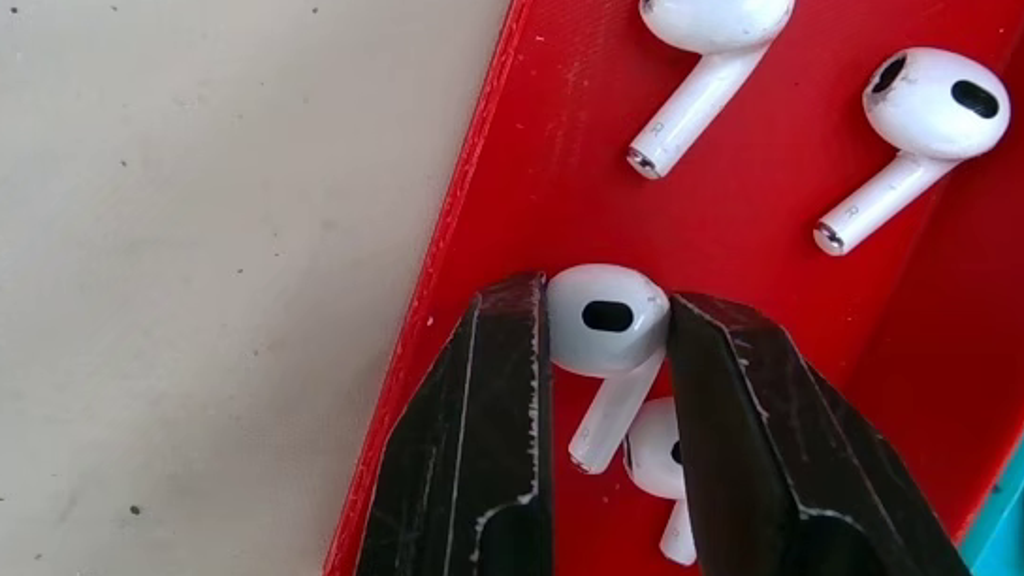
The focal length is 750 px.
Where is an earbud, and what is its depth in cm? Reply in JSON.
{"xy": [716, 0], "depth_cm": 8.6}
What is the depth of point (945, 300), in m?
0.106
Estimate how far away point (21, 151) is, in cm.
8.9
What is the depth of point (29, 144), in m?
0.089
